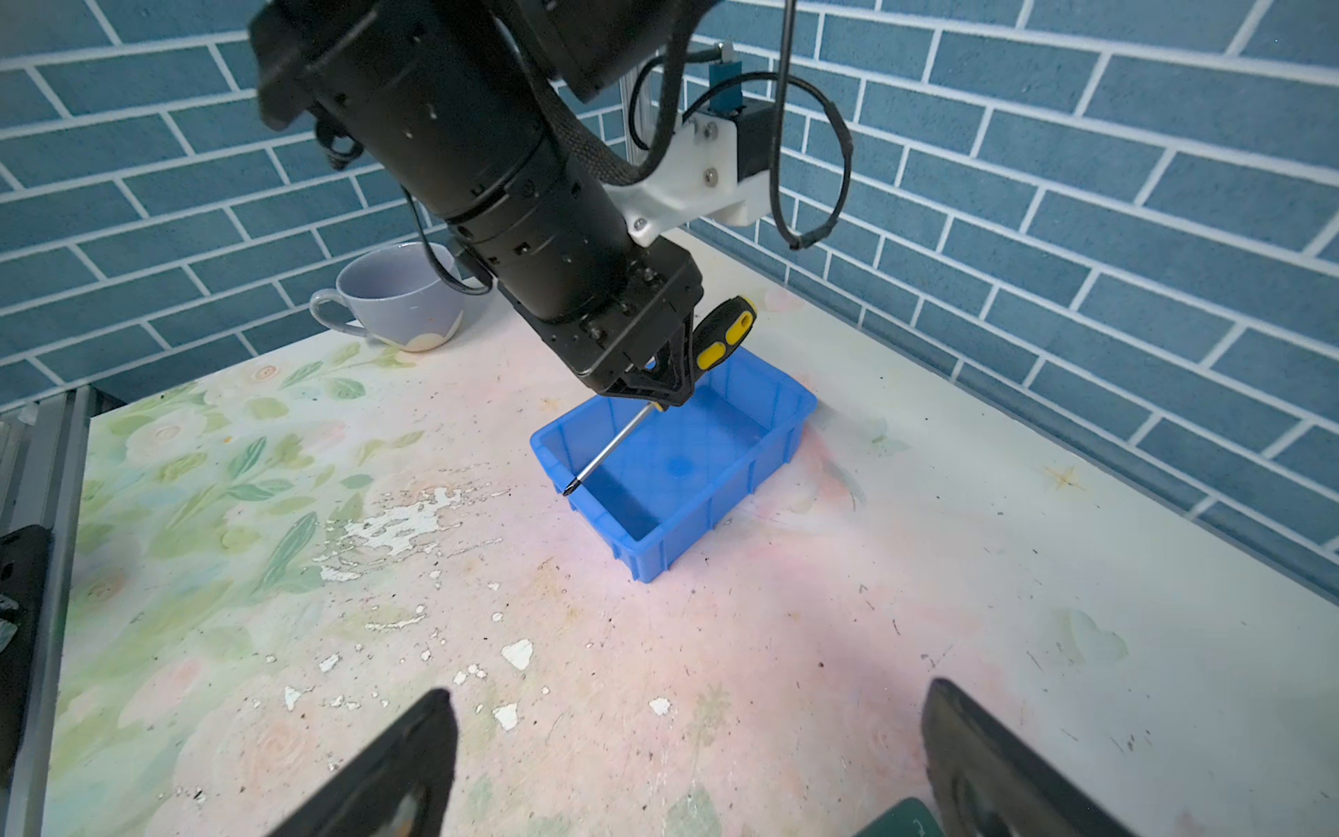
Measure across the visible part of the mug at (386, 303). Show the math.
Physical size ≈ 12.5 cm
Edge pixels: (352, 261), (424, 350)
Apparent size = sqrt((424 - 352)^2 + (350 - 261)^2) = 114 px
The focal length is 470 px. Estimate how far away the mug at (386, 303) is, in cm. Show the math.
Depth = focal length * physical size / apparent size = 470 * 12.5 / 114 = 51.5 cm
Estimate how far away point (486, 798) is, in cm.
26.5
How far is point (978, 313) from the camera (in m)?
0.46
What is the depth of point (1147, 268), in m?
0.35
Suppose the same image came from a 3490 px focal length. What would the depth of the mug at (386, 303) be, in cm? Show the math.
Depth = focal length * physical size / apparent size = 3490 * 12.5 / 114 = 382.7 cm
